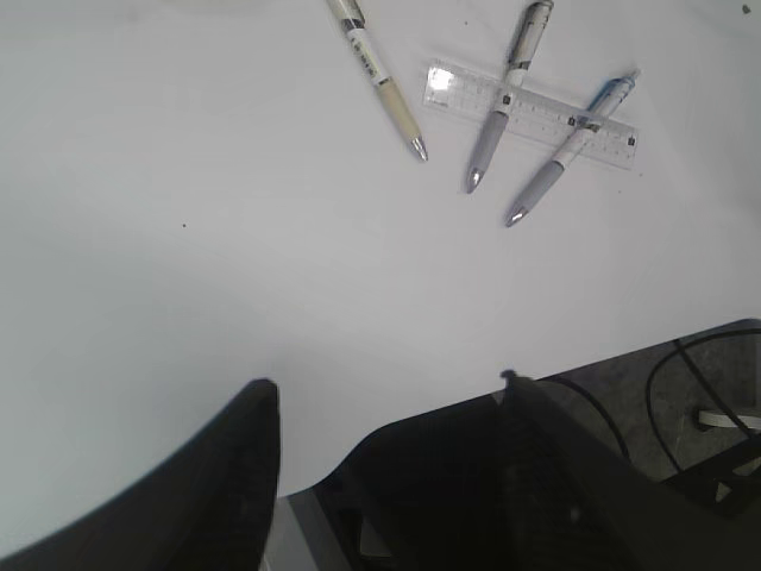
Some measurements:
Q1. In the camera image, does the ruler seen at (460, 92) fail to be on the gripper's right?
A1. No.

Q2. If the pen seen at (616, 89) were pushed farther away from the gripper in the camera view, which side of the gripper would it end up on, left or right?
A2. Right.

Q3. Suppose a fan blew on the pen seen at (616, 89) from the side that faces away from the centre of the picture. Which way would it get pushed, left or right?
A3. Left.

